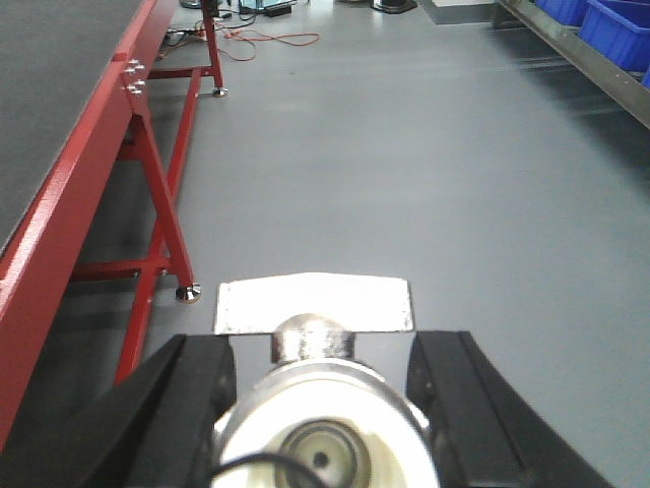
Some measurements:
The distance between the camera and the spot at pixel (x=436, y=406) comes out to 0.1 meters.
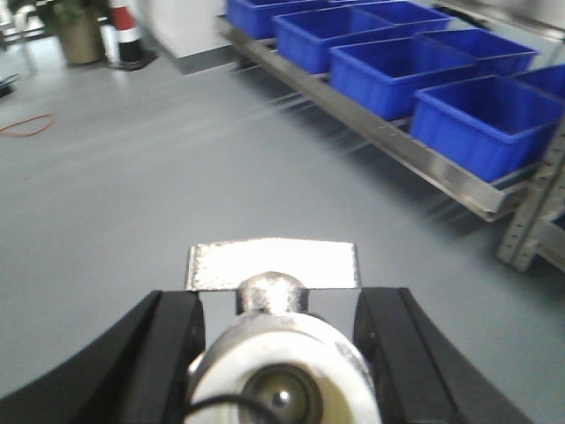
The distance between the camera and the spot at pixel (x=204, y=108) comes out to 2.2 meters.
